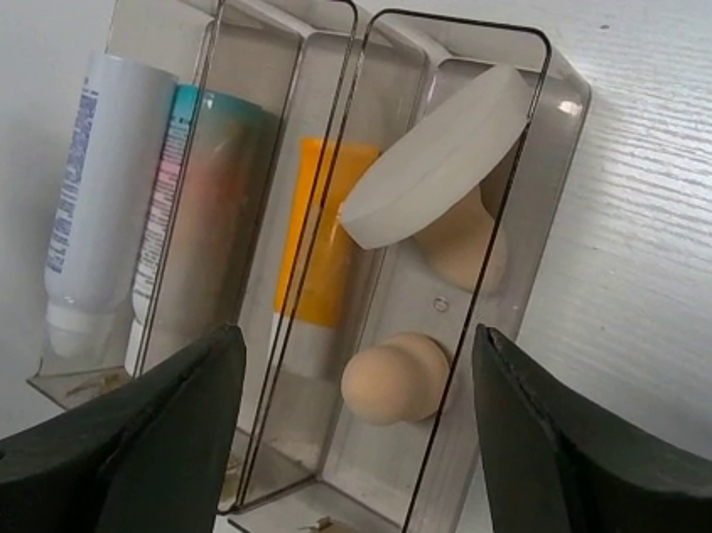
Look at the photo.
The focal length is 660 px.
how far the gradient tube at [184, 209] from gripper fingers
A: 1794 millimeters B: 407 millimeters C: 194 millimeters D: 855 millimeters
C
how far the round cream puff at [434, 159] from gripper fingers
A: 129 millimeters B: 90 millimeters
B
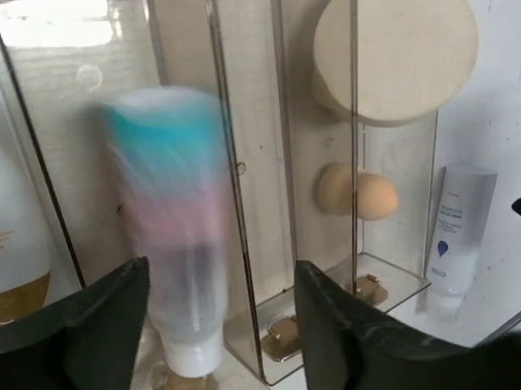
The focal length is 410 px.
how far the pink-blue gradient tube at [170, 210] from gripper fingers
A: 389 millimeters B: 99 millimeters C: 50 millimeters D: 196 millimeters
C
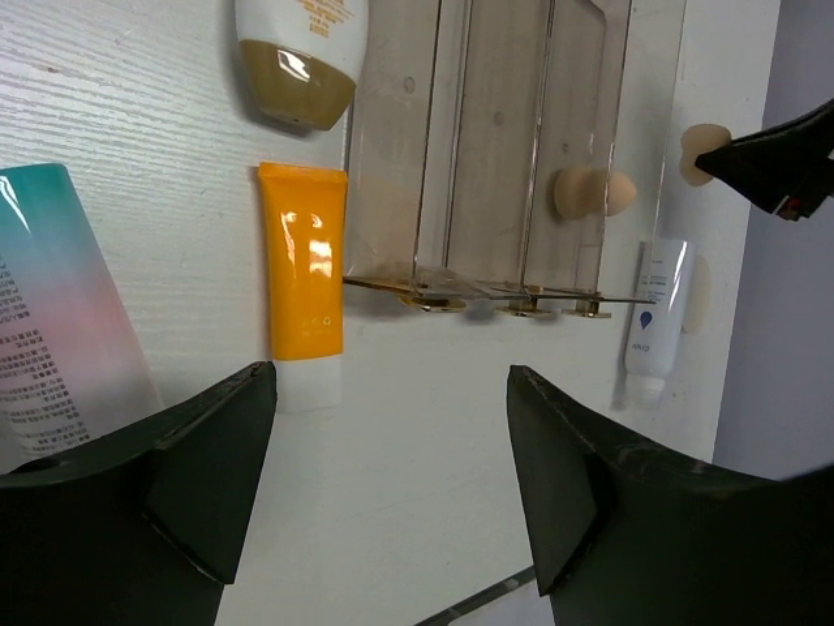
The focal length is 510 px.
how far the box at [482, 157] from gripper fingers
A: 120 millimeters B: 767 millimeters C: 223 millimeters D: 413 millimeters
C
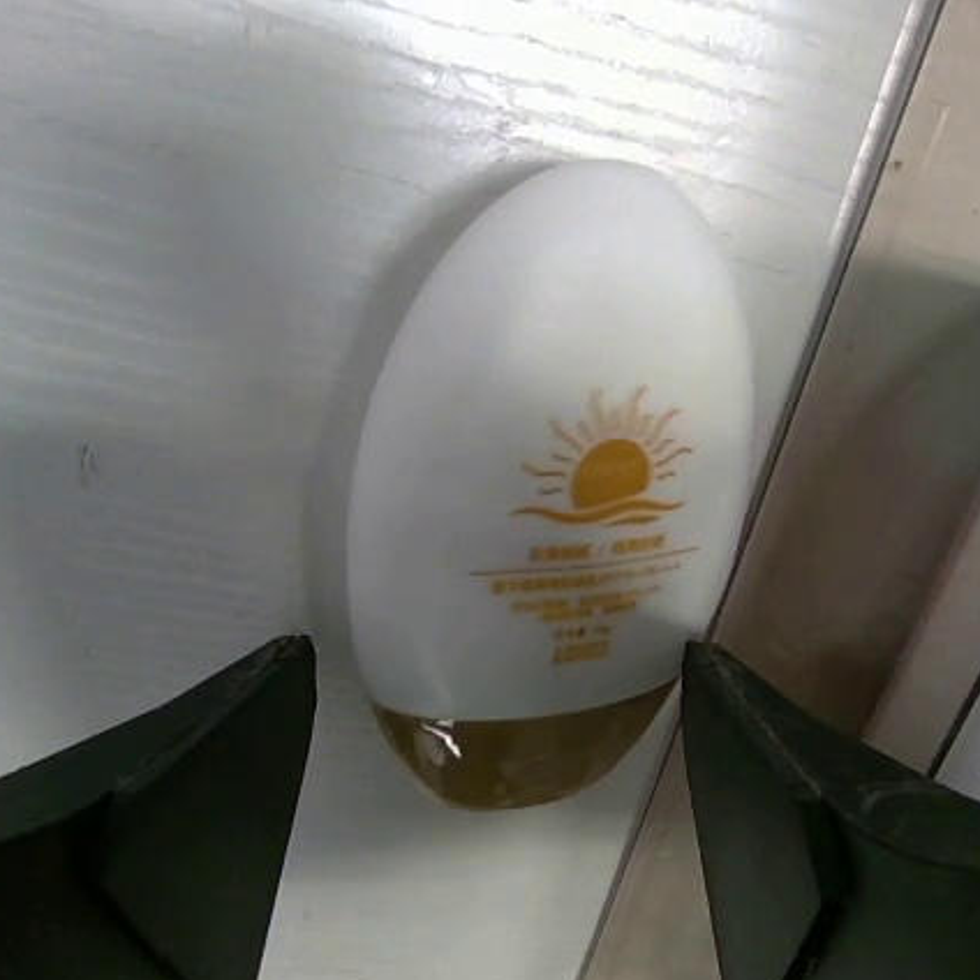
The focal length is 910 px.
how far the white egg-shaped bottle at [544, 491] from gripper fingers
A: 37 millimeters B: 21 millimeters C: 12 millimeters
A
